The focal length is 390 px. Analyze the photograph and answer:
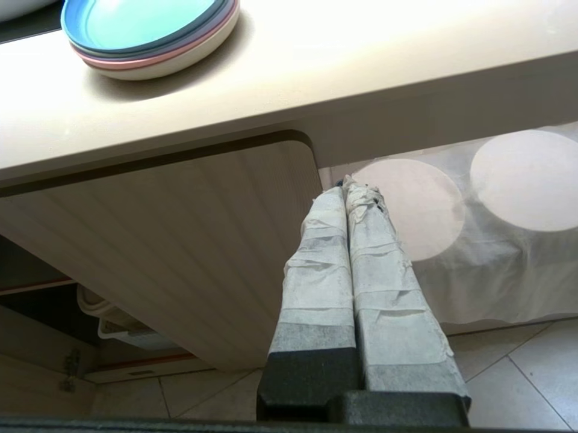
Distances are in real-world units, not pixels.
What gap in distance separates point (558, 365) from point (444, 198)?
0.602 metres

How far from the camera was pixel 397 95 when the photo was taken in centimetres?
34.6

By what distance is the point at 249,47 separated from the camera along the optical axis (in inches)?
16.76

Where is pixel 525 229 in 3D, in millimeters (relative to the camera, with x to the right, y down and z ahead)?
(427, 23, 665)

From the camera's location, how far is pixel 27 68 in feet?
1.662

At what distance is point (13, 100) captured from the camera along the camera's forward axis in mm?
469

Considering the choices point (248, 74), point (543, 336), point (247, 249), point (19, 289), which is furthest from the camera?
point (543, 336)

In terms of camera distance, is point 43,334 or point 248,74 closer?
point 248,74

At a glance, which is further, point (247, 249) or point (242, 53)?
point (247, 249)

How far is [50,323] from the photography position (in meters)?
1.056

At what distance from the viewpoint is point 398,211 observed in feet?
2.414

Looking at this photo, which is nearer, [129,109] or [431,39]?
[431,39]

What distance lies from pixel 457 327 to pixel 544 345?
26.2cm

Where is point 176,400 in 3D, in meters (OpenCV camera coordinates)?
(-0.325, 0.536, 1.127)

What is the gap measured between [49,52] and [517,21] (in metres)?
0.560

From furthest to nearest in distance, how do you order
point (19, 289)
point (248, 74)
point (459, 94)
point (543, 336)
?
1. point (543, 336)
2. point (19, 289)
3. point (248, 74)
4. point (459, 94)

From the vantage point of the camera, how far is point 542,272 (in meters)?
0.712

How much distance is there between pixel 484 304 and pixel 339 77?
65.7cm

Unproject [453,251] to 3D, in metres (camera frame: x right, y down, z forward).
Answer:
(0.300, 0.063, 0.683)

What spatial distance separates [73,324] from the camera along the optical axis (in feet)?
3.694

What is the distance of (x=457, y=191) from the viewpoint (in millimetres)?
736

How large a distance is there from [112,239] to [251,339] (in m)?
0.473

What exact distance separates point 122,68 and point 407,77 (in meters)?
0.284
